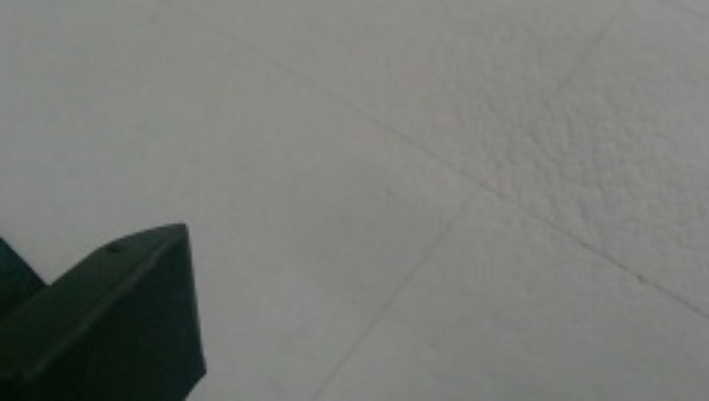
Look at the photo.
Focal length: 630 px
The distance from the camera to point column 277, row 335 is 19.3 centimeters.
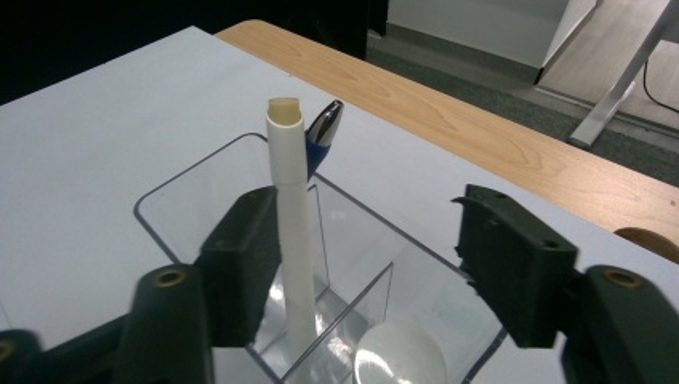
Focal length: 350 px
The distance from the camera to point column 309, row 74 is 42.0 centimeters.
